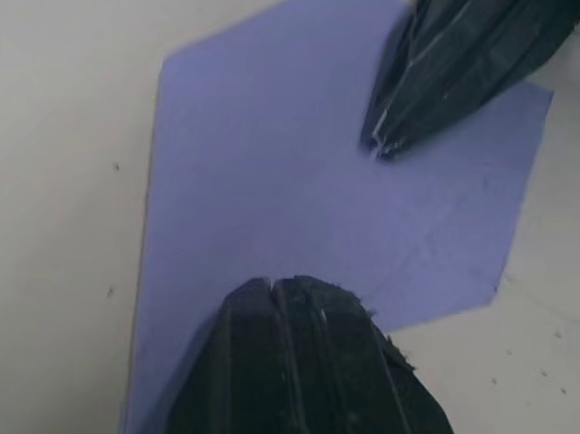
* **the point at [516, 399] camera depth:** 110 mm.
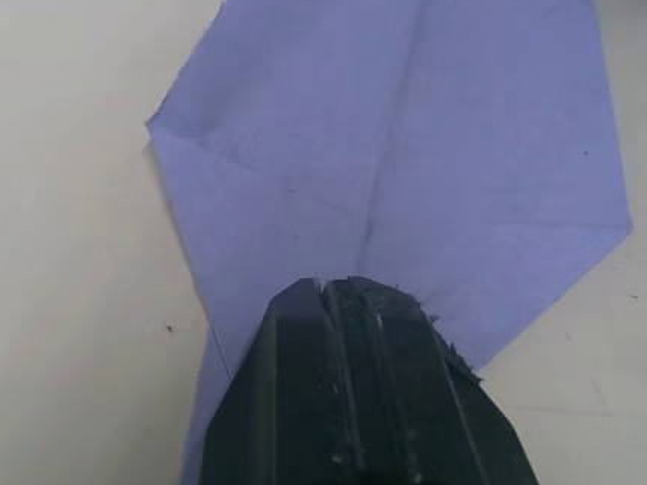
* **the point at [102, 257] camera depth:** 106 mm.
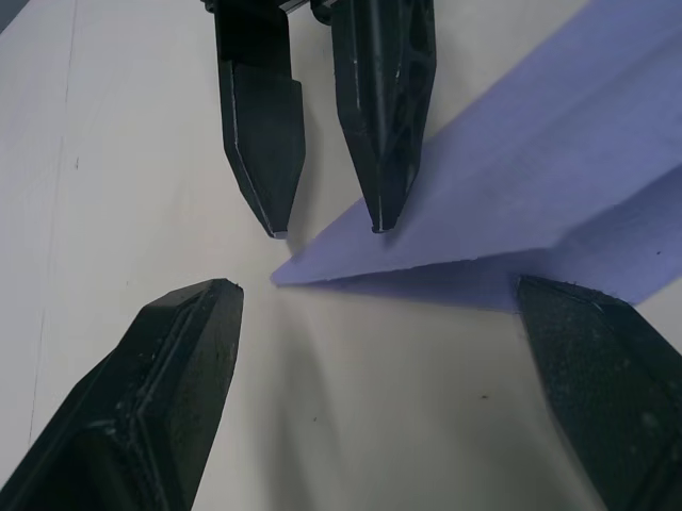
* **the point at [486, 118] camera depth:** 138 mm.
